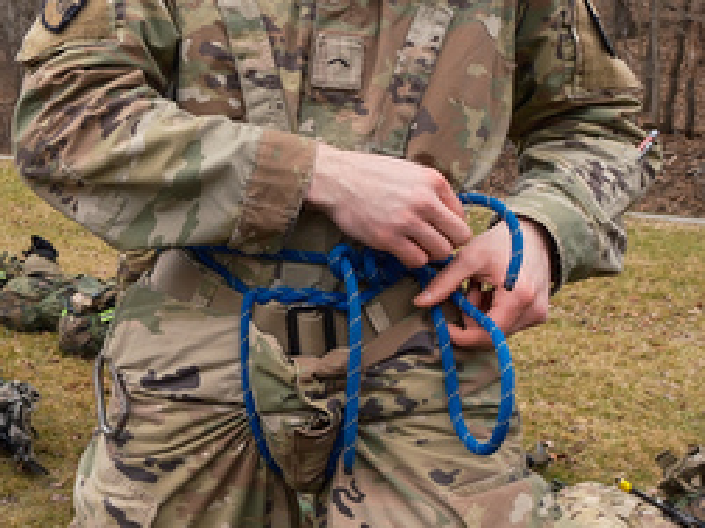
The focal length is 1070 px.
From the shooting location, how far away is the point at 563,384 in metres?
8.02

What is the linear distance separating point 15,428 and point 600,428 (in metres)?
3.51

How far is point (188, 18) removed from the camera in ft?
5.74

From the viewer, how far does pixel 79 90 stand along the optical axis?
1618 millimetres

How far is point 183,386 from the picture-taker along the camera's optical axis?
5.65ft

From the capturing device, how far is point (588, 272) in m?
1.90

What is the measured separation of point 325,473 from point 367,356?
0.20 meters

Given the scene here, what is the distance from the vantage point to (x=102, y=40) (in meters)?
1.65

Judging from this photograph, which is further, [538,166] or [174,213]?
[538,166]

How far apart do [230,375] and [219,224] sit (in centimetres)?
27

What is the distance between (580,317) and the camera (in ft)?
34.3

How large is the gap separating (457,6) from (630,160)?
0.42 metres

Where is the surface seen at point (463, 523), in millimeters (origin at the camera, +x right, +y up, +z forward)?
(145, -378, 1714)

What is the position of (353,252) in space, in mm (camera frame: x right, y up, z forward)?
(-5, 19, 1742)

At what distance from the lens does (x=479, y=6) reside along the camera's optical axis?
1.88 meters

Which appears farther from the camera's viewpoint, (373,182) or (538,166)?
(538,166)

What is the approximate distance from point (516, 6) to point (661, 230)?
41.3ft

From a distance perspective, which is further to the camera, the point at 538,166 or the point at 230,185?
the point at 538,166

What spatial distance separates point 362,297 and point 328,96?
0.34 m

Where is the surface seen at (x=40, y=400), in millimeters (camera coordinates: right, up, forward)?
(-1861, -842, 6312)

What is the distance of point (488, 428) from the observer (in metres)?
1.78
